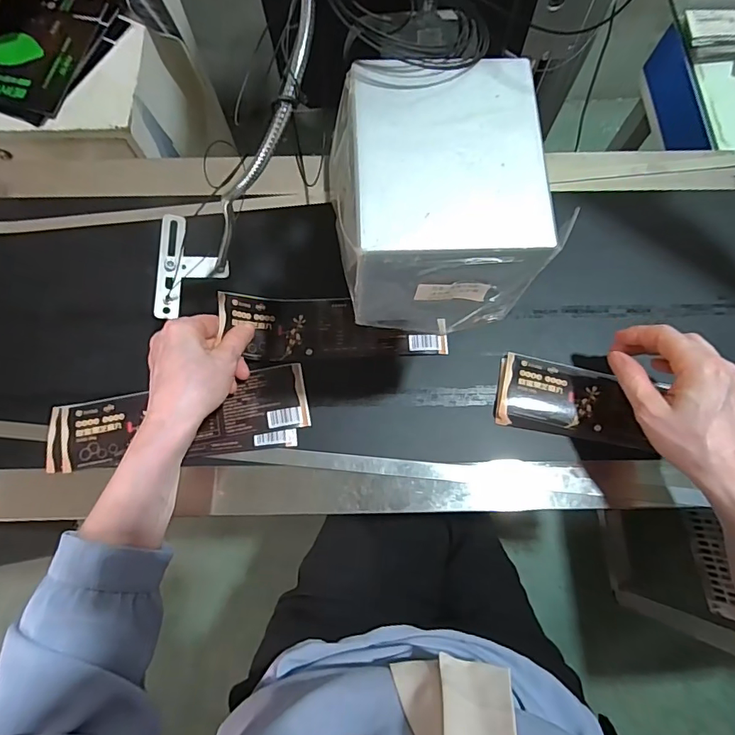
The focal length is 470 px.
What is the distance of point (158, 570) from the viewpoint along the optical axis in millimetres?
372

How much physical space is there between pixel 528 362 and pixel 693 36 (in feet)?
1.95

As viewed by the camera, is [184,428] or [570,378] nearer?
[184,428]

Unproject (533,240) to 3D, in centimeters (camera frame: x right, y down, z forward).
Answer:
(7.9, -6.1, 22.3)

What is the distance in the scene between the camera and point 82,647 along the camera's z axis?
12.24 inches

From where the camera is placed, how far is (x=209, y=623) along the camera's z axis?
39.84 inches

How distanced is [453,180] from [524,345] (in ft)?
0.93

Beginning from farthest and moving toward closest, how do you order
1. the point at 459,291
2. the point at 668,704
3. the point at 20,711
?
the point at 668,704 → the point at 20,711 → the point at 459,291

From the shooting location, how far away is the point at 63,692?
0.30m

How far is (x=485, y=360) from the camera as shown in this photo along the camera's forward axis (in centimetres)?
47.2

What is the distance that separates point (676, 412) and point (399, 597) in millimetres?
350

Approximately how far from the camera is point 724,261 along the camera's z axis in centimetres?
50.4

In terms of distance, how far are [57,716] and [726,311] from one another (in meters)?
0.66

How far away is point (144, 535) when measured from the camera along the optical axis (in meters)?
0.36

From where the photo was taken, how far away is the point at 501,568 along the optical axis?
22.69 inches

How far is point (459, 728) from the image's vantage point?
317mm

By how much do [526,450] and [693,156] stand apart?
1.321ft

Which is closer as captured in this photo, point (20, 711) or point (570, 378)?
point (20, 711)

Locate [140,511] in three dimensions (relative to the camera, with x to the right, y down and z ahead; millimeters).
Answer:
(-172, 109, 354)

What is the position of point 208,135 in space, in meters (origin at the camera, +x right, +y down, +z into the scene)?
(-0.337, -0.494, 0.995)

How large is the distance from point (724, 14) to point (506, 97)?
72.2 centimetres

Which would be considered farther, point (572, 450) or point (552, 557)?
point (552, 557)

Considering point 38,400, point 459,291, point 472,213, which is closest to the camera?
point 472,213
